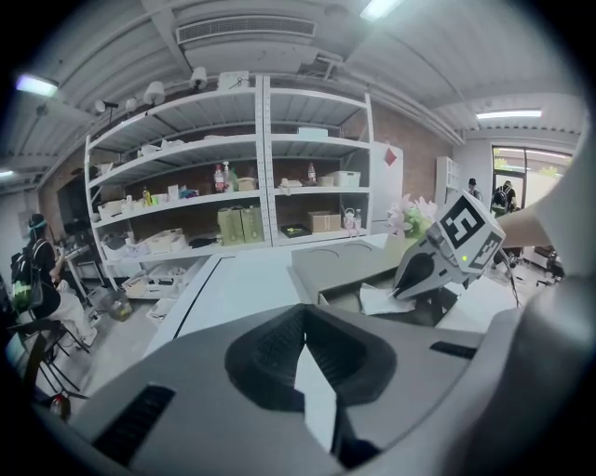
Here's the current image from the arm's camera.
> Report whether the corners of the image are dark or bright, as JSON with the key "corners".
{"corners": "dark"}
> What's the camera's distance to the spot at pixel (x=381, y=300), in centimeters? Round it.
22cm
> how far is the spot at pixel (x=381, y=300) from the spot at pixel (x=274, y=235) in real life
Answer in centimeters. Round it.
100cm
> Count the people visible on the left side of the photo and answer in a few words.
One person
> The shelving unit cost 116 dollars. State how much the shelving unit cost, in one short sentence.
The shelving unit cost 116 dollars.
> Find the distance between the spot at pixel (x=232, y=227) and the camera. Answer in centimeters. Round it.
106cm
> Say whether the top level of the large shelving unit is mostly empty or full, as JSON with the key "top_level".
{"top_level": "mostly empty"}
